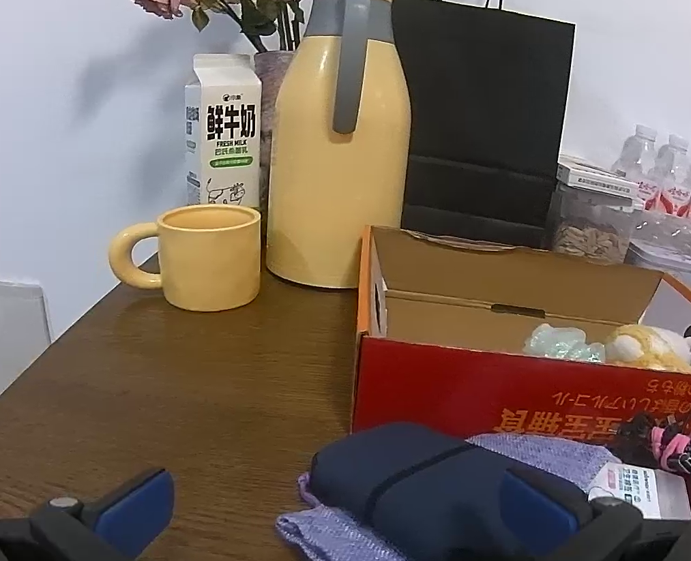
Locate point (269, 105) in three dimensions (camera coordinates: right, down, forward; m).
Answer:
(-0.086, -0.206, 0.566)

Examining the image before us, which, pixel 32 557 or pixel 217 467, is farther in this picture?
pixel 217 467

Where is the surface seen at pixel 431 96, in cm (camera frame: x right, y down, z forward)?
(10.3, -22.4, 58.2)

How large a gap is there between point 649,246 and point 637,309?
0.603 ft

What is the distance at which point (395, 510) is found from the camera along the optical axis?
189 mm

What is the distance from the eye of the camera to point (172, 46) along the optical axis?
67.6 centimetres

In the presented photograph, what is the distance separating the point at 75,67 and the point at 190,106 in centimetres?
32.6

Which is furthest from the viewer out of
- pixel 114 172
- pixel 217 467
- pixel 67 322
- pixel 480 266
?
pixel 67 322

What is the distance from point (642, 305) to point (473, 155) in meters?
0.26

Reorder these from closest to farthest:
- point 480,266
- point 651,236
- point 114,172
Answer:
point 480,266 < point 651,236 < point 114,172

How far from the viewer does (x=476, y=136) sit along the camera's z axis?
23.12 inches

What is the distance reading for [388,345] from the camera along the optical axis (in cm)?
26.8

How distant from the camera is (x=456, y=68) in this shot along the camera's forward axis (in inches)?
22.26

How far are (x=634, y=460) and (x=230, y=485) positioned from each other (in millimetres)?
226

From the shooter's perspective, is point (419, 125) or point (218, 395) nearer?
point (218, 395)

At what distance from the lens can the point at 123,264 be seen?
0.45 meters

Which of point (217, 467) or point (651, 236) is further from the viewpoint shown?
point (651, 236)

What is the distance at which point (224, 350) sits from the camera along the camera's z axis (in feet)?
1.26

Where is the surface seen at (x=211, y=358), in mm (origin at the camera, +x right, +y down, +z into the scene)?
(-101, 58, 371)

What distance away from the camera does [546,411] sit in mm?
279

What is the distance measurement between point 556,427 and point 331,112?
32.1 centimetres

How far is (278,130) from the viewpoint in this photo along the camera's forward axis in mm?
485

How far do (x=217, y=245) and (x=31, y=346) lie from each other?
0.70 meters
